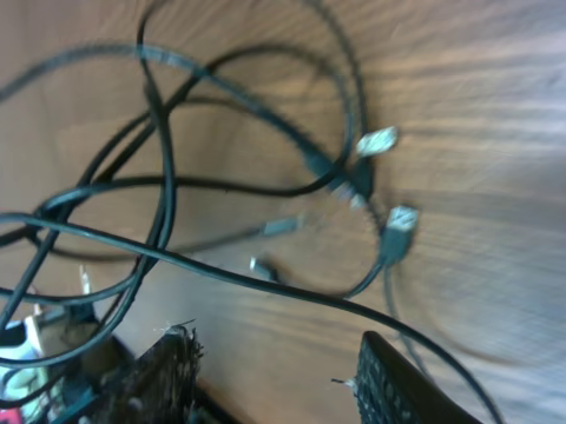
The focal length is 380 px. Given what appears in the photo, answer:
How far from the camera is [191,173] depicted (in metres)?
0.40

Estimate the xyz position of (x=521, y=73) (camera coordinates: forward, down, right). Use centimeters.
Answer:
(16.4, -6.0, 10.3)

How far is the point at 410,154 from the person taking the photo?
0.692 ft

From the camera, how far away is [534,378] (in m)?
0.19

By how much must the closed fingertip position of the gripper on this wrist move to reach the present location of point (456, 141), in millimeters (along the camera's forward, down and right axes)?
(96, -70, 88)

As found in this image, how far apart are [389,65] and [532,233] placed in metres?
0.11

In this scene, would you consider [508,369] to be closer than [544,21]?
No

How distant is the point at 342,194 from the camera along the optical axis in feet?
0.83

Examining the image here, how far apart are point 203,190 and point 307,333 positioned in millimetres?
173

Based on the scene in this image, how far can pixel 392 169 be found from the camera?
22.2cm

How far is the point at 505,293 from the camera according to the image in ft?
0.63

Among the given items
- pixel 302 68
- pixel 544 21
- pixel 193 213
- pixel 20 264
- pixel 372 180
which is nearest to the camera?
pixel 544 21

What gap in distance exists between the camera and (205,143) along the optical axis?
0.36m

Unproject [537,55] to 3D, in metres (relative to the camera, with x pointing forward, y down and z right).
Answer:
(0.159, -0.065, 0.106)

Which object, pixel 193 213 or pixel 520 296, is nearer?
pixel 520 296

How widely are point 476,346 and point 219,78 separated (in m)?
0.27

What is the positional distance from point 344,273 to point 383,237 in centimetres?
4.7

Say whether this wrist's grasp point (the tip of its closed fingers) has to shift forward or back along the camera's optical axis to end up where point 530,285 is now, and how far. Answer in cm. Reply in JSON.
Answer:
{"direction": "forward", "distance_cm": 8.7}

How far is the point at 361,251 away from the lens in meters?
0.25

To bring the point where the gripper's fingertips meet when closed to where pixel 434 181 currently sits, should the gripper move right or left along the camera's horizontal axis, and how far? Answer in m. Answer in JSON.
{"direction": "right", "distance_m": 0.082}

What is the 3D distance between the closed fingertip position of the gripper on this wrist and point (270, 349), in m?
0.29

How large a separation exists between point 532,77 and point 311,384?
0.911 ft

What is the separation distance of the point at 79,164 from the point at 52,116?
15.8cm

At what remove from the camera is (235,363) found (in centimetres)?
42.4

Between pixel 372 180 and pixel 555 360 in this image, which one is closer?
pixel 555 360

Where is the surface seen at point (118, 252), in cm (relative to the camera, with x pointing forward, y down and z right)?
(64.3, 6.9, -27.7)

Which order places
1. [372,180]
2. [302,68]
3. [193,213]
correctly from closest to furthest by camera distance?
[372,180]
[302,68]
[193,213]
